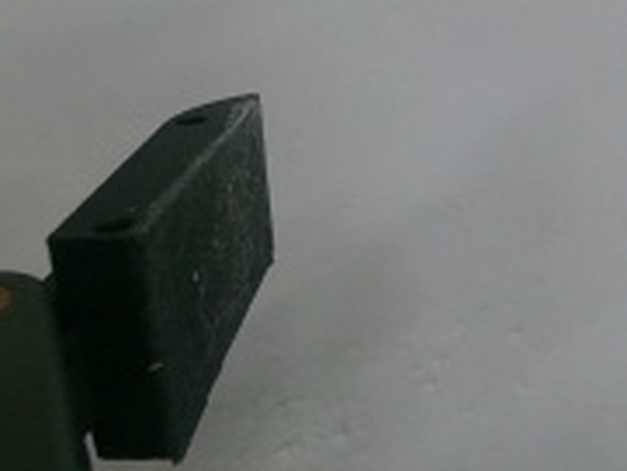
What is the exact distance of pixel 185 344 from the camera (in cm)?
8.6

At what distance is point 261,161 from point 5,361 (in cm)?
4.9

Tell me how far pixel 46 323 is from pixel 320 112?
0.090m

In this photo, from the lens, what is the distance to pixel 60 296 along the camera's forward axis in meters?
0.079

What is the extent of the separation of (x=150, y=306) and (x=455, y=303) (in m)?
0.075

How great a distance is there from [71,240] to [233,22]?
9.7 centimetres

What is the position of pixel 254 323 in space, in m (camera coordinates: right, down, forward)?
(-0.009, 0.015, 0.137)

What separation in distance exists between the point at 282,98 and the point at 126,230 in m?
0.084

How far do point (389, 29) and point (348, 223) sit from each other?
0.160 ft

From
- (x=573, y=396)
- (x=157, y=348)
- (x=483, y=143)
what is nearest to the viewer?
(x=157, y=348)

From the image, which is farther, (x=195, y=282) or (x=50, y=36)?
(x=50, y=36)

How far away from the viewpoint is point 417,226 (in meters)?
0.146

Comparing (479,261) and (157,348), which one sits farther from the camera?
(479,261)

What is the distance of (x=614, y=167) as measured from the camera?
15.5 cm

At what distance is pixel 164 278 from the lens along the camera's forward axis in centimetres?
8.1

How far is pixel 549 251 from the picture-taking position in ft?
0.479

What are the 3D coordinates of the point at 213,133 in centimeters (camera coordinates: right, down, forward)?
(-1.2, -1.3, 9.7)

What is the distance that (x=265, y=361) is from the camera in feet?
0.441

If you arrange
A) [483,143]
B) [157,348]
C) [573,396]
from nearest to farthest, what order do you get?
1. [157,348]
2. [573,396]
3. [483,143]

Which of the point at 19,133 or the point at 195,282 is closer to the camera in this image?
the point at 195,282

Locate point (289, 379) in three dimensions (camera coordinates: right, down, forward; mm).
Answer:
(-3, 24, 134)

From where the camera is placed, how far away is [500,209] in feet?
0.488

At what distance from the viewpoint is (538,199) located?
0.493 feet
